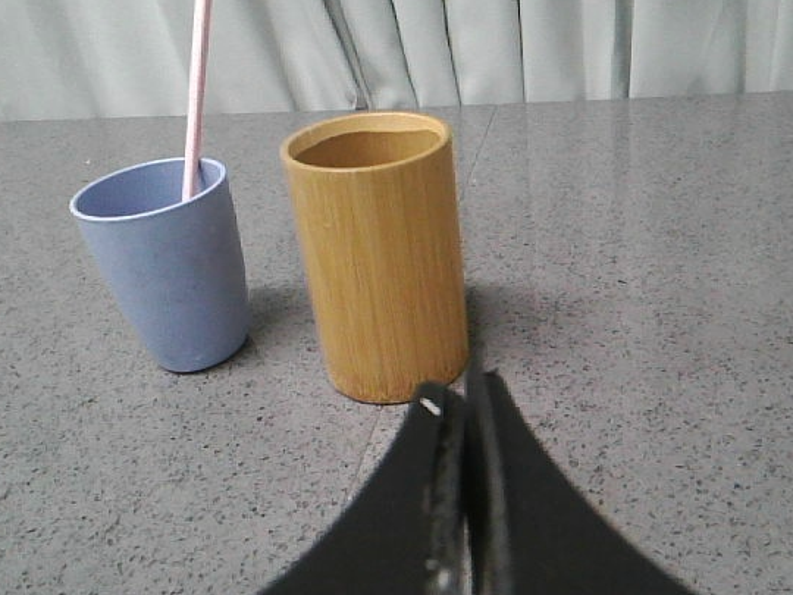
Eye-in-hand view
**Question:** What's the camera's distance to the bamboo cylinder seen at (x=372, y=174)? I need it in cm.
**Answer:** That's 32.0 centimeters.

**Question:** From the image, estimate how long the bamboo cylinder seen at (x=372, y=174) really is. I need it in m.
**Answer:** I make the bamboo cylinder seen at (x=372, y=174) about 0.152 meters.

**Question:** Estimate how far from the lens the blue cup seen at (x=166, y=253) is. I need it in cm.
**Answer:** Close to 36.6 centimeters.

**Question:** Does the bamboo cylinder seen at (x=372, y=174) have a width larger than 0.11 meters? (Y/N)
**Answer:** N

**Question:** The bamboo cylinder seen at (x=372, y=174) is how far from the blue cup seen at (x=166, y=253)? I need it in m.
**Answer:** I'd say 0.123 meters.

